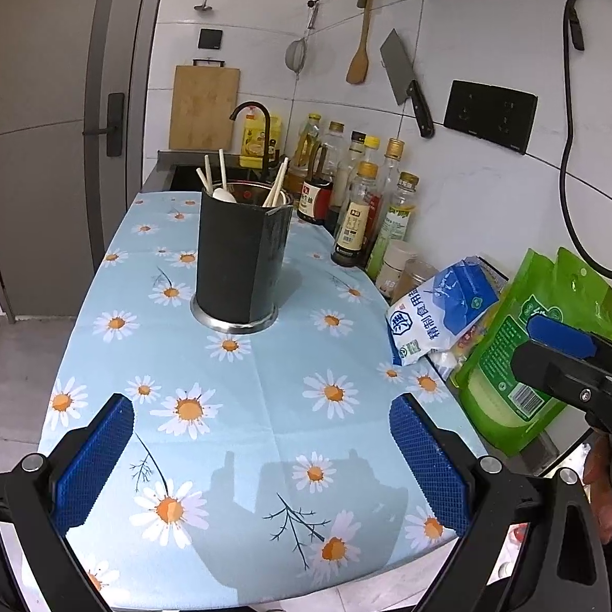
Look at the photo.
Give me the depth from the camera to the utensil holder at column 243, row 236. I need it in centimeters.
33 cm or so.
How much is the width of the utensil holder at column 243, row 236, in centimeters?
The utensil holder at column 243, row 236: about 10 cm.
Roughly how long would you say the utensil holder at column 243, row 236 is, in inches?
Around 8 in long.
